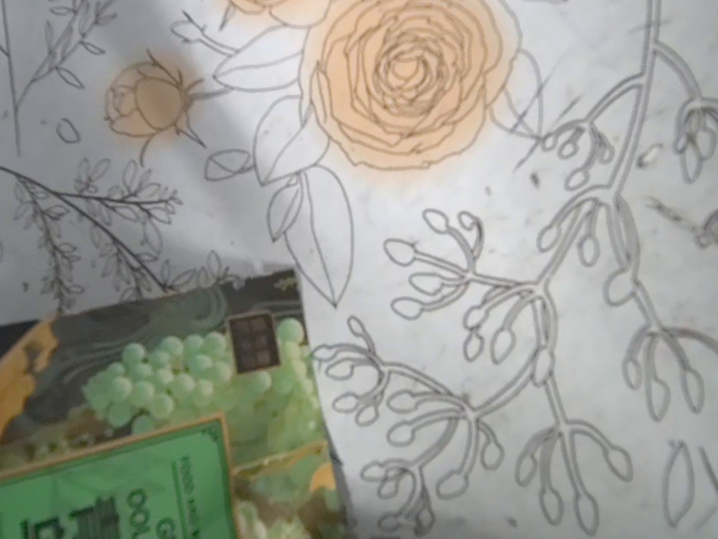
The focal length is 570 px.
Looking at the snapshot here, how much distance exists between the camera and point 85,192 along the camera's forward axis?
12.3 cm

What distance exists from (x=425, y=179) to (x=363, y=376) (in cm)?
3.6

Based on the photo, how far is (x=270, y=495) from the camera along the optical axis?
0.099 m

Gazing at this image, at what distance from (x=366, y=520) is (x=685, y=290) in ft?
0.212

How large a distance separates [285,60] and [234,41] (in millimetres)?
13

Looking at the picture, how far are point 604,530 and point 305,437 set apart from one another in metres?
0.051

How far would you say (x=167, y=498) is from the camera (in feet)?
0.305

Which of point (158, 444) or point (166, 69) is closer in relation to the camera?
point (158, 444)

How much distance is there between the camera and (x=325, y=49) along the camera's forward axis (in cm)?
11.4

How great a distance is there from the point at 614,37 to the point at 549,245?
3.7 cm

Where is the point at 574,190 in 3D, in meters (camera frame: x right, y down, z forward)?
(0.037, -0.013, 0.101)

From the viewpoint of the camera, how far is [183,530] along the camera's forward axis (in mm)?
93

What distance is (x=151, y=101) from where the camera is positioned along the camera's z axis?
0.400ft

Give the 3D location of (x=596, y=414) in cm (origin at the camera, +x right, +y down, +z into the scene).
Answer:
(3.9, 2.2, 9.6)

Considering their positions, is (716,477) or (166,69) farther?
(166,69)

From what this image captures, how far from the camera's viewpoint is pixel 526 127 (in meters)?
0.104

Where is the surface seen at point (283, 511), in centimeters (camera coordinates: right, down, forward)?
(-1.3, 3.8, 9.9)

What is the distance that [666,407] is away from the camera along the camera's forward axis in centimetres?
9.4

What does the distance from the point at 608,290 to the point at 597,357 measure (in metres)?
0.011

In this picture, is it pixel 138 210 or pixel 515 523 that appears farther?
pixel 138 210

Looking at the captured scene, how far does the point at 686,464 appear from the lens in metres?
0.093
